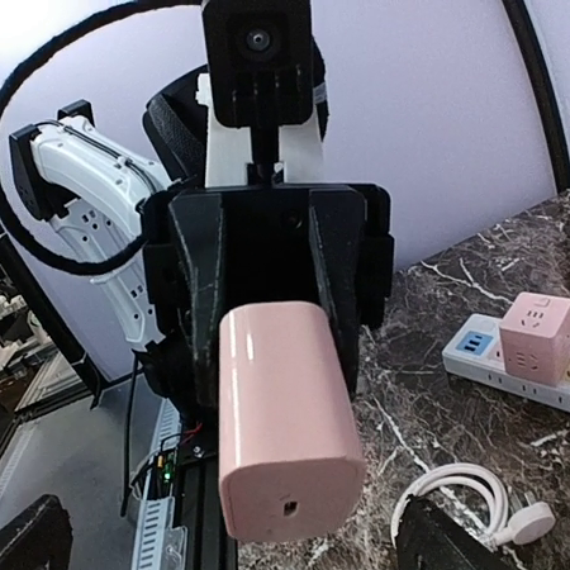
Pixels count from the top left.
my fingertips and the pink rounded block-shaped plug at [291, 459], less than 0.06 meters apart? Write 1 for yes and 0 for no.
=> 1
